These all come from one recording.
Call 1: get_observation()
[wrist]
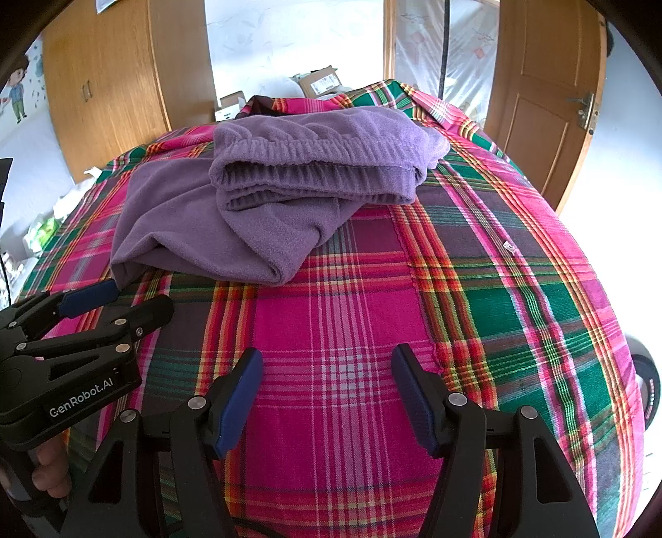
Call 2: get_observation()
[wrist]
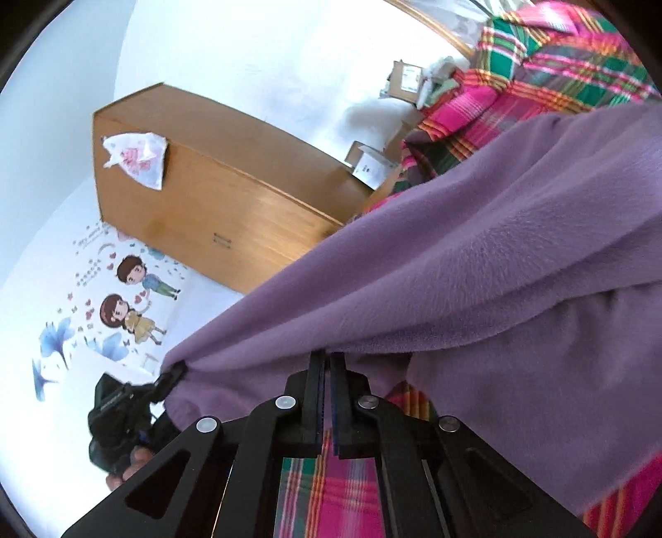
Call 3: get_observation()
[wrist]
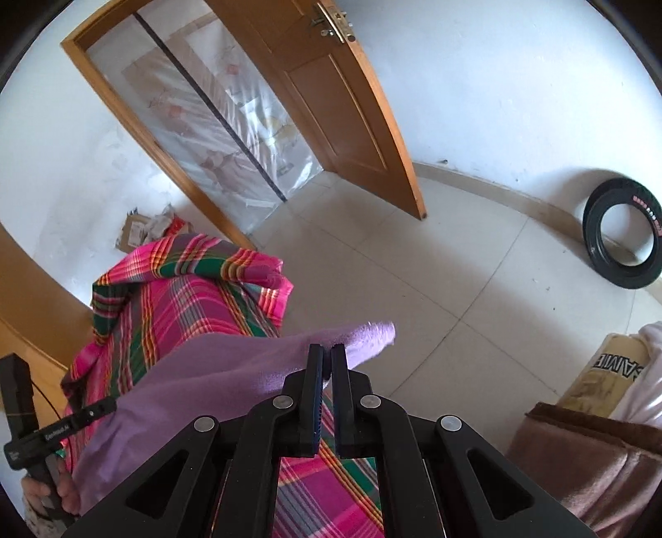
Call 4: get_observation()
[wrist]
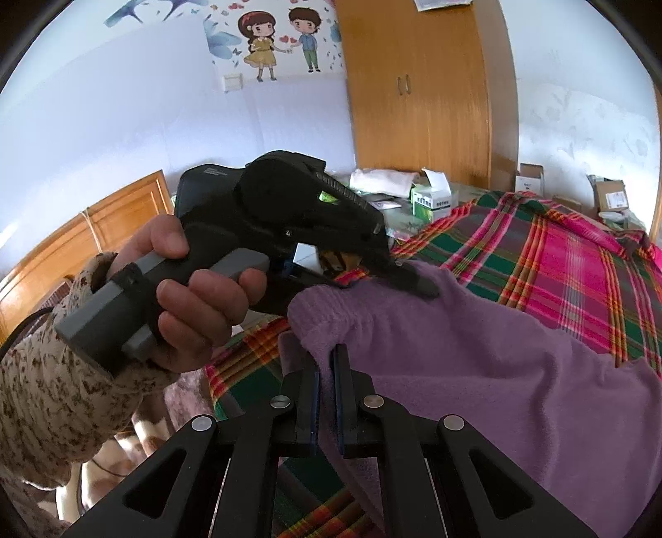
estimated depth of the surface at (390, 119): 106.7 centimetres
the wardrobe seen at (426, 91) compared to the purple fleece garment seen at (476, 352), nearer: the purple fleece garment
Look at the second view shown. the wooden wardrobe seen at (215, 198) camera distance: 100.8 centimetres
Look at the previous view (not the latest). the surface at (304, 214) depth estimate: 158.3 centimetres
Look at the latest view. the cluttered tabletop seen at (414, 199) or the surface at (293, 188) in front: the surface at (293, 188)
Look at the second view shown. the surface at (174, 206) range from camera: 105.5 centimetres
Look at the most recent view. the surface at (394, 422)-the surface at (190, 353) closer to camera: the surface at (394, 422)
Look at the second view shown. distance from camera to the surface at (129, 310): 113.0 centimetres
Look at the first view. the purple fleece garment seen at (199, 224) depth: 16.4 centimetres
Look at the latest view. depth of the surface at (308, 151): 123.9 centimetres
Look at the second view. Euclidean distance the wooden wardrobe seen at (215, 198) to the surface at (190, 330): 75.9 centimetres
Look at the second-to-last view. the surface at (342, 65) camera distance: 65.4 centimetres
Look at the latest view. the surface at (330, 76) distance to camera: 107.7 centimetres
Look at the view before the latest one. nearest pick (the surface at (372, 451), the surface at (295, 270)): the surface at (372, 451)
